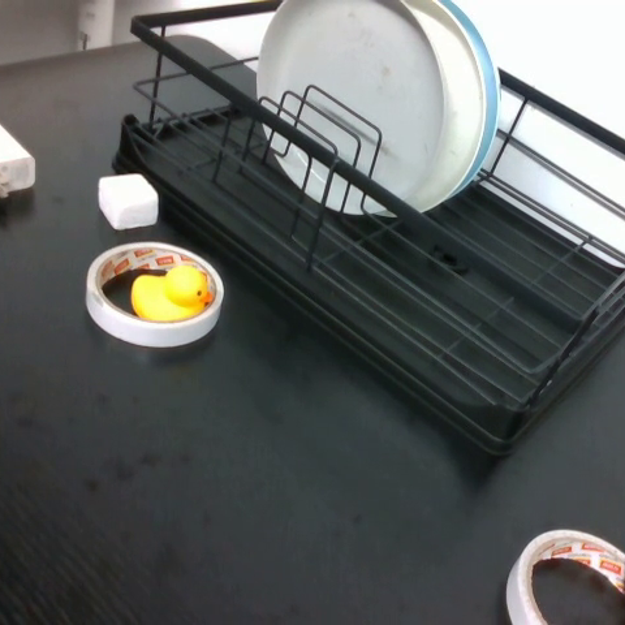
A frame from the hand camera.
Hooking the rack at (x=481, y=300) and towing it rightward across the picture would take it which way, toward the centre or away from the centre? away from the centre
Starting at the middle of the photo, does the path to the tape roll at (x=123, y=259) head away from or towards the left border? towards
Swinging the camera to the right, is the tape roll lost from view later or earlier than the middle of the current shot? earlier
